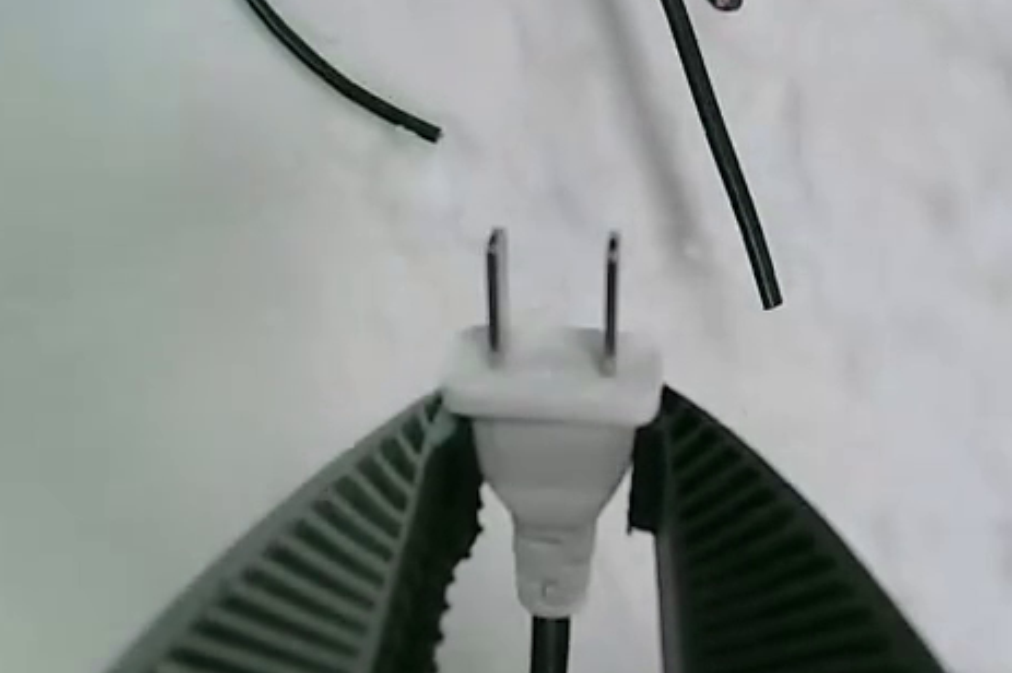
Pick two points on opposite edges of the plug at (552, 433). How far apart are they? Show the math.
True span ≈ 2.4 cm
Endpoints: (445, 399), (630, 459)
Span in pixels = √((630 - 445)² + (459 - 399)²) = 194 px
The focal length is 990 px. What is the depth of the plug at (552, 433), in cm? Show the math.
Distance from the camera = focal length × true span / span in pixels = 990 × 2.4 / 194 = 12.2 cm
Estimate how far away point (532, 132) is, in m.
0.24
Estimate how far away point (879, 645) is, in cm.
8.4
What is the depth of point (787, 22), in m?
0.23
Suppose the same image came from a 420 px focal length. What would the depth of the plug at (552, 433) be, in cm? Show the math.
Distance from the camera = focal length × true span / span in pixels = 420 × 2.4 / 194 = 5.2 cm
